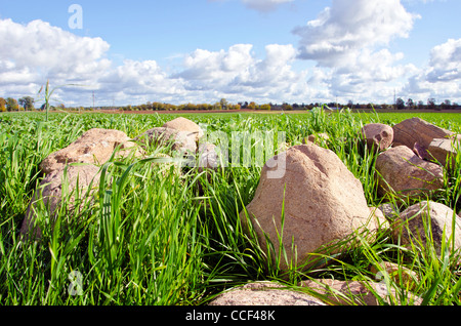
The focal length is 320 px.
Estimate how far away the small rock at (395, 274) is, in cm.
197.0
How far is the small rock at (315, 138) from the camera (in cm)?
402.0
